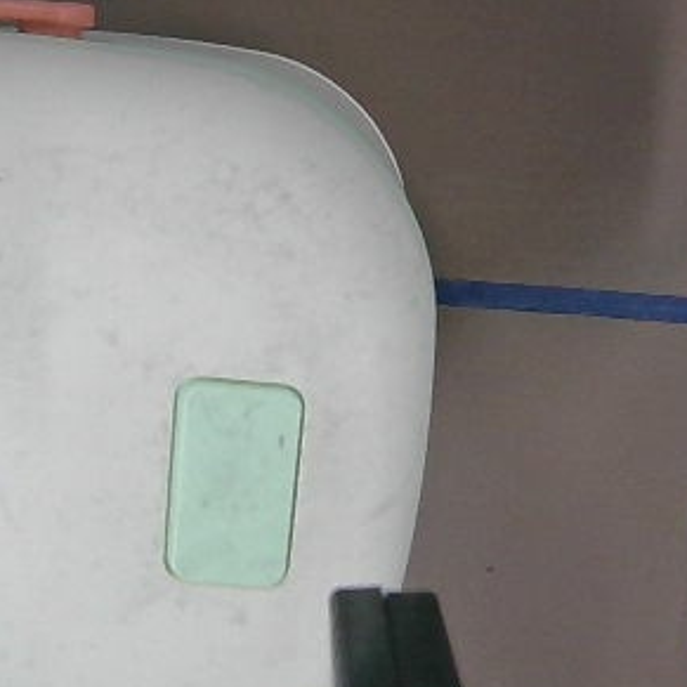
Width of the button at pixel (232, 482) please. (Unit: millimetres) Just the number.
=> 25
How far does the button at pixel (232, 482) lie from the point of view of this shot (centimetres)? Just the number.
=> 21.8
